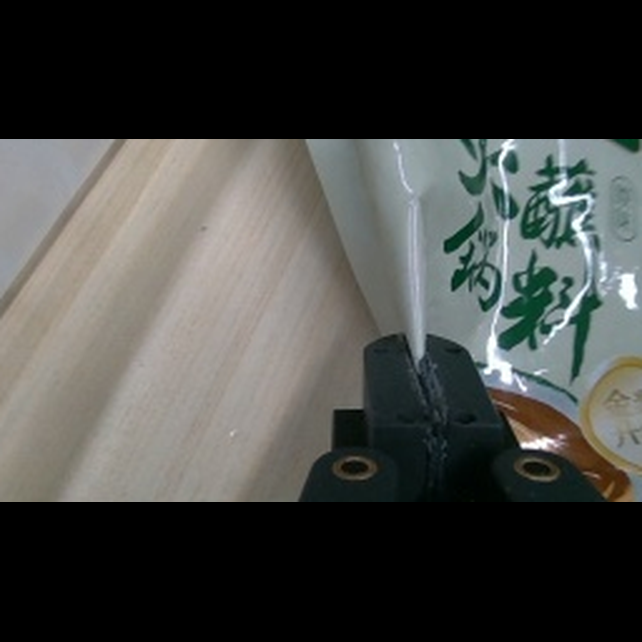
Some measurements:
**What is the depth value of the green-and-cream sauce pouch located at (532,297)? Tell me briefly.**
Depth: 12.2 centimeters.

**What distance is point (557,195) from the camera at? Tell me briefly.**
It's about 13.4 centimeters away.

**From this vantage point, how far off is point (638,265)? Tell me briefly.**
The camera is 13.3 centimeters from point (638,265).

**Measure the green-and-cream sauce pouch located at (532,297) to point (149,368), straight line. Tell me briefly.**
Roughly 8.7 centimeters.

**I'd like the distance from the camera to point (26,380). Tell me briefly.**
It's 11.8 centimeters away.

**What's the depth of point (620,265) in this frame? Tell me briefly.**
13.2 centimeters, roughly.

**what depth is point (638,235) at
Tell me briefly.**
13.8 centimeters.

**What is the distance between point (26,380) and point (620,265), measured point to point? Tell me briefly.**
It comes to 14.0 centimeters.

